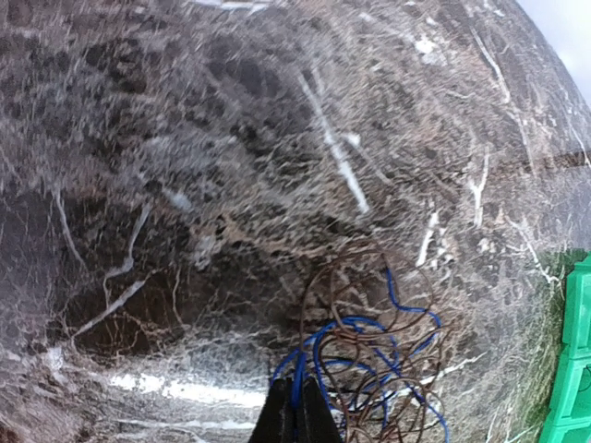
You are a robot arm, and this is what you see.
farther target (point (534, 341), point (203, 297)) = point (534, 341)
farther target (point (290, 218), point (143, 256)) = point (290, 218)
farther target (point (79, 185), point (410, 368)) = point (410, 368)
